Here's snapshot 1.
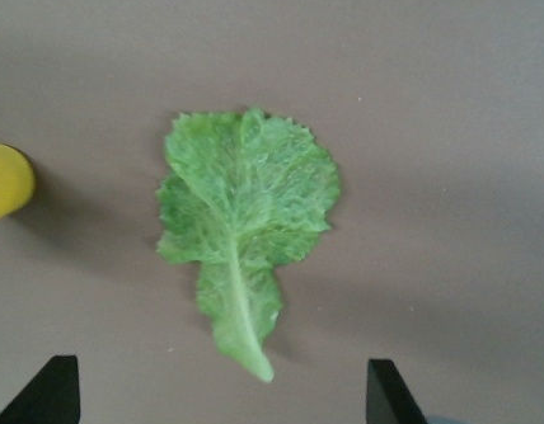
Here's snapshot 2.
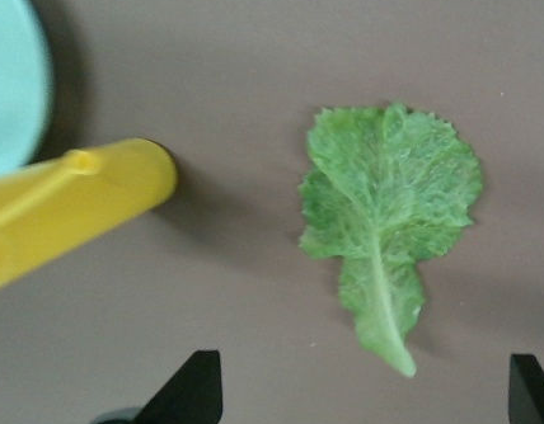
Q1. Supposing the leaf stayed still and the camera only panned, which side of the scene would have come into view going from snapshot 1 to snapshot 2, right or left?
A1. left

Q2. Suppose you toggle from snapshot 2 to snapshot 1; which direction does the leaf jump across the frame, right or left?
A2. left

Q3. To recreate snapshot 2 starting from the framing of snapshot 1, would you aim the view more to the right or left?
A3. left

